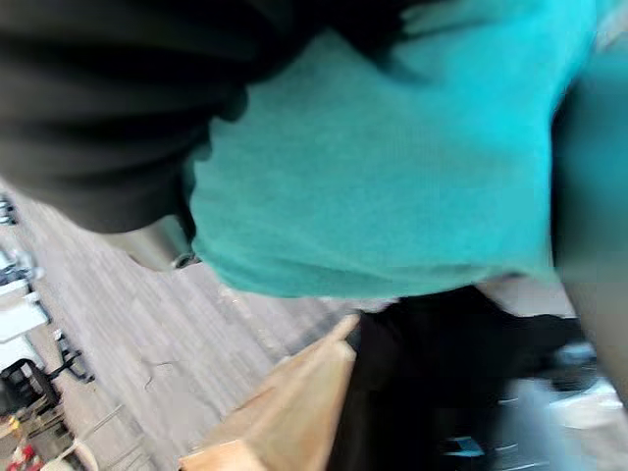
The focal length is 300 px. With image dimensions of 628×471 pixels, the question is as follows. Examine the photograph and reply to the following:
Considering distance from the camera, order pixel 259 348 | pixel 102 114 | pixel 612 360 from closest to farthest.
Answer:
pixel 102 114 < pixel 612 360 < pixel 259 348

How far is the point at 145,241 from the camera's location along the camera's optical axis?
4.06 inches

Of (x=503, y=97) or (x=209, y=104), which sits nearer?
(x=209, y=104)

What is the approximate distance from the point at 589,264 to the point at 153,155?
128mm

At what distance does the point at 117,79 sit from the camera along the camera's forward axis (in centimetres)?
5.6

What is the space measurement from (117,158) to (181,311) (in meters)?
1.404

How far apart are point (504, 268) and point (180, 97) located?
129 millimetres

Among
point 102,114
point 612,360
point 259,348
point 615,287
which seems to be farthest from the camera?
point 259,348

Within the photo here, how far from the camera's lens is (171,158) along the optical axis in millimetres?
79

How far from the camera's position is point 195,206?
3.85 inches

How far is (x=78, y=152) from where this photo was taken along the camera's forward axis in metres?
0.068

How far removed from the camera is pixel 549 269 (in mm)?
111

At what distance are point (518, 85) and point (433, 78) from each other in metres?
0.032

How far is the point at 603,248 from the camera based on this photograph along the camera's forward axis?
8.6 cm

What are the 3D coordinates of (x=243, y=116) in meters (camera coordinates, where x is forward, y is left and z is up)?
(0.088, 0.018, 0.039)

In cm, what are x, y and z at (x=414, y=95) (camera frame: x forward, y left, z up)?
(9.5, -3.5, 4.8)

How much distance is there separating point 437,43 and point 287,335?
3.339ft

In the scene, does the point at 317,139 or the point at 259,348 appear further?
the point at 259,348

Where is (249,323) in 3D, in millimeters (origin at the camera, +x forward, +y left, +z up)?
(1104, 210, -284)

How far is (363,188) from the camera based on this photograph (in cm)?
10.8

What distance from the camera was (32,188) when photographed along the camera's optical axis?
77 millimetres

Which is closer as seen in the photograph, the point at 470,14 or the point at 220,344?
the point at 470,14

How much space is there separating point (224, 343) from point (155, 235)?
123.5cm
